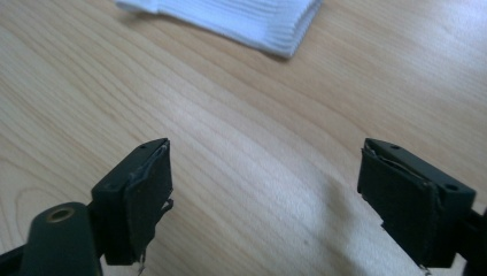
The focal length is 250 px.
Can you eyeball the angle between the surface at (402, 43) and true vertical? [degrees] 90 degrees
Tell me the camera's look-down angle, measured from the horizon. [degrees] 65 degrees
